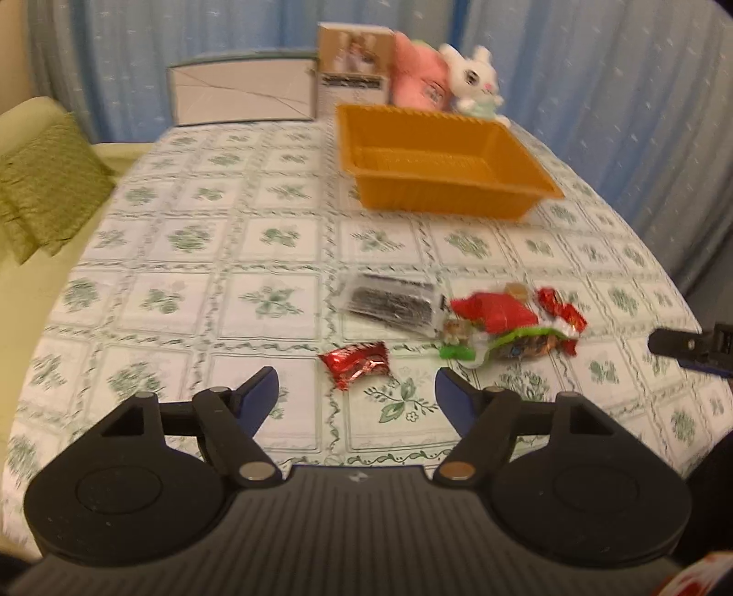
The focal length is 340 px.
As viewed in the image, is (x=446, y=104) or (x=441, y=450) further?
(x=446, y=104)

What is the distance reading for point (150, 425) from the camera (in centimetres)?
6.9

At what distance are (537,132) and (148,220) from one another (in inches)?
38.24

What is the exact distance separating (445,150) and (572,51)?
1.999ft

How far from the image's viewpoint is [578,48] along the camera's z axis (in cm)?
59.1

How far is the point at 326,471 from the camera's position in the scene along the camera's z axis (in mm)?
60

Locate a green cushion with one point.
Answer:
(45, 183)

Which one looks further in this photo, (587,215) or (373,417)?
(587,215)

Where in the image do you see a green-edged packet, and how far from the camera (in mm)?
[518, 344], 241 mm

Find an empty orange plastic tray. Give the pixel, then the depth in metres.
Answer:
[522, 154], 0.417 metres

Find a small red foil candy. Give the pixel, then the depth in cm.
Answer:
[355,363], 23.3 cm

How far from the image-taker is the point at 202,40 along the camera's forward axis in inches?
28.07

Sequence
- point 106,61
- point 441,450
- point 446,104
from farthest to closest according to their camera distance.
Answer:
point 106,61
point 446,104
point 441,450

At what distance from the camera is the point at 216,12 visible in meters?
0.645

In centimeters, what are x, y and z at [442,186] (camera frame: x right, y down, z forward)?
(9.0, -11.0, 34.6)

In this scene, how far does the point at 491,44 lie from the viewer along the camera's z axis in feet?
2.031

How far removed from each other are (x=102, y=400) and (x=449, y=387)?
0.245 m

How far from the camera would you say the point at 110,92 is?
0.831 metres

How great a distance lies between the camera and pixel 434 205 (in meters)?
0.377

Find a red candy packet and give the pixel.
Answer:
(561, 311)

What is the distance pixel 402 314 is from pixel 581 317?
7.24 inches

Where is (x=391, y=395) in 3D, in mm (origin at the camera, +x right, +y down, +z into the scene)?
(24, 75, 234)
